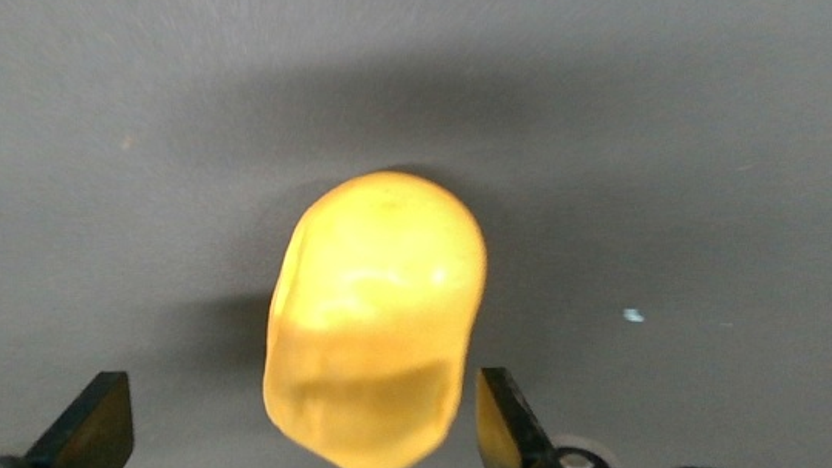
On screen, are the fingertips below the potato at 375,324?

Yes.

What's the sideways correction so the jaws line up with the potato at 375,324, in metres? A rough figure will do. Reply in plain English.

Relative to the jaws, the side-to-side position of the potato at 375,324 is 0.02 metres to the right.

